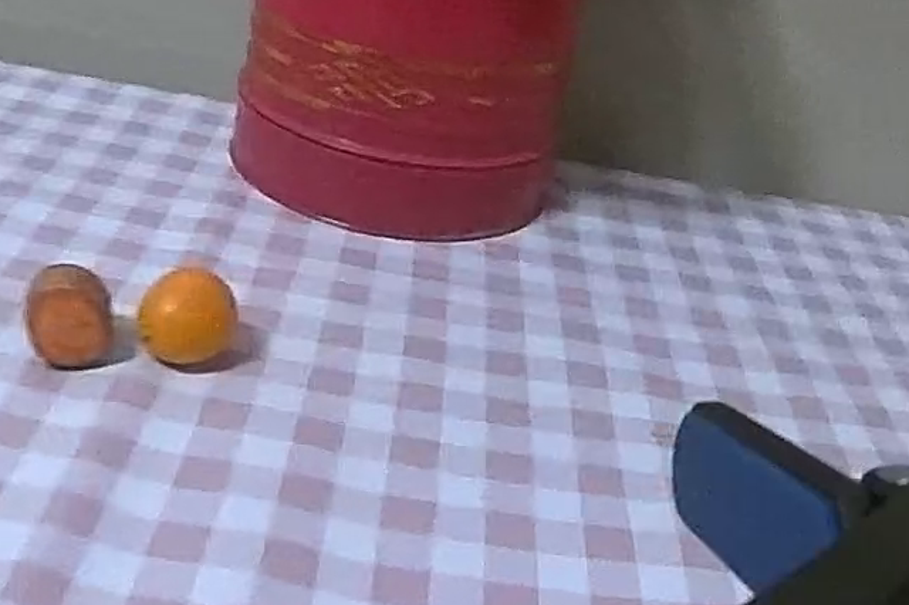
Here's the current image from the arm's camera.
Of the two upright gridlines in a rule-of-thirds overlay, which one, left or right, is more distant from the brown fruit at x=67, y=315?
Right
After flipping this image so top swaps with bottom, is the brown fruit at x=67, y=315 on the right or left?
Left
